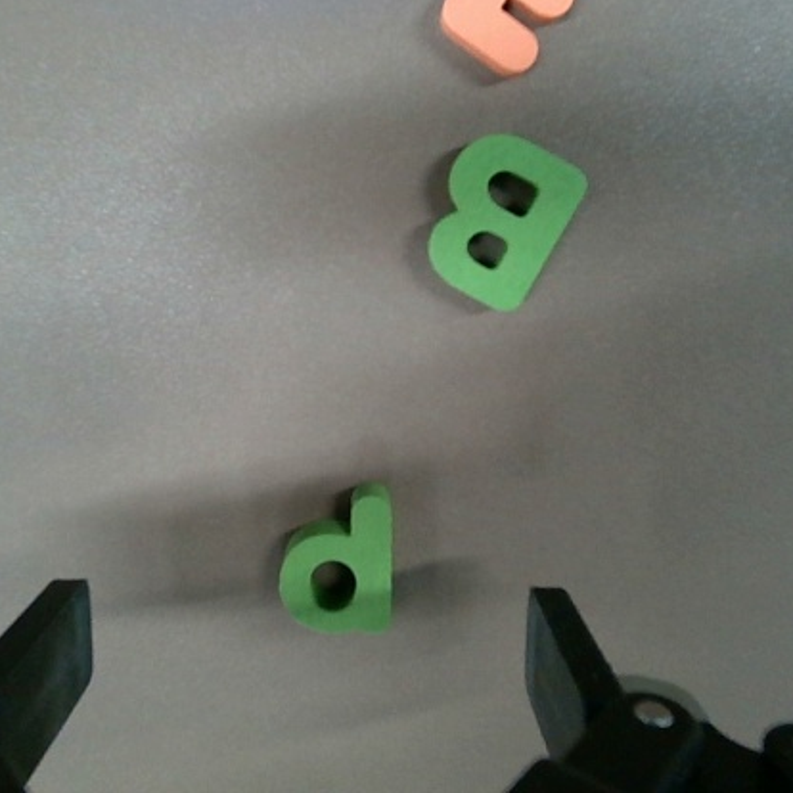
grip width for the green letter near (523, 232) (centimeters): 2.3
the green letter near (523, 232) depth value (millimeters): 148
